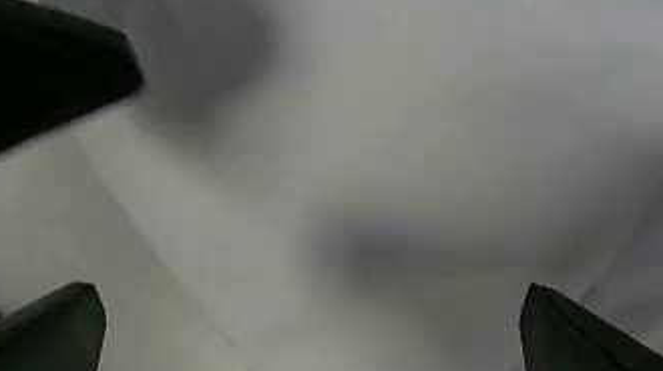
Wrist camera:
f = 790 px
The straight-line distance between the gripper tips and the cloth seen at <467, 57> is 7.5 cm.
